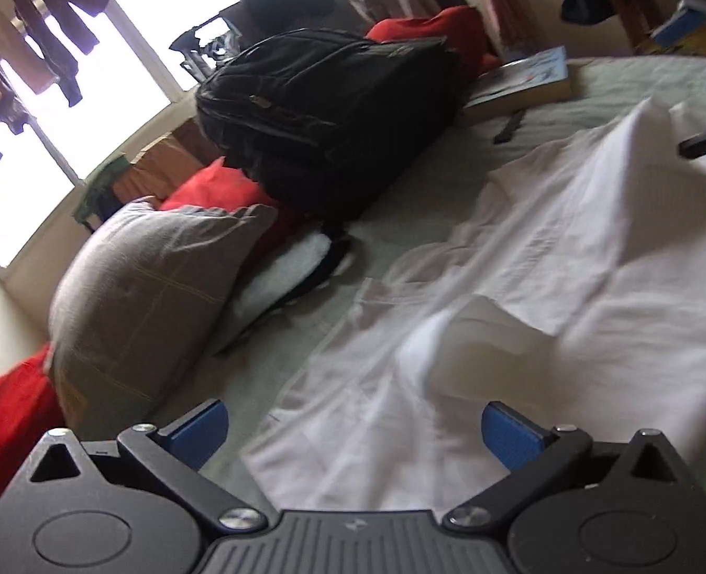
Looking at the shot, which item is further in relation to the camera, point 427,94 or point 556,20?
point 556,20

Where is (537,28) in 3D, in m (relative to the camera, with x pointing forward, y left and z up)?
(1.485, -0.912, 1.315)

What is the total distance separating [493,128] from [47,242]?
7.727 ft

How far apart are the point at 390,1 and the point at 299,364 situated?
6.100 ft

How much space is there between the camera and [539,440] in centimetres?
9.3

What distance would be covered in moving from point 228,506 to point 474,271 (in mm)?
256

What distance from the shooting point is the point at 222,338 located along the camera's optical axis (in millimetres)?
470

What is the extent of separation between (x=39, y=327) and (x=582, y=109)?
2696mm

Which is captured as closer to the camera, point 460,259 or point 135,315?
point 460,259

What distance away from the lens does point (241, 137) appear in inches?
19.86

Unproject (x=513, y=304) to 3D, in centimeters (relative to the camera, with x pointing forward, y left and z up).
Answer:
(23.6, -10.3, -1.0)

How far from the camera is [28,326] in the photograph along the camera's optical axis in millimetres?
1728

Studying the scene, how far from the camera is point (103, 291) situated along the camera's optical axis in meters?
0.488

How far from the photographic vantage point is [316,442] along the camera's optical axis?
24.4cm

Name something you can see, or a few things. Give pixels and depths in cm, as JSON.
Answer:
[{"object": "pillow", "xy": [151, 294], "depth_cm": 46.6}, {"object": "white garment", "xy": [543, 283], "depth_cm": 23.3}]

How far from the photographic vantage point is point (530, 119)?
1.534 ft

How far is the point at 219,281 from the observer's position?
49.0 centimetres

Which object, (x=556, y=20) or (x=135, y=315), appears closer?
(x=135, y=315)
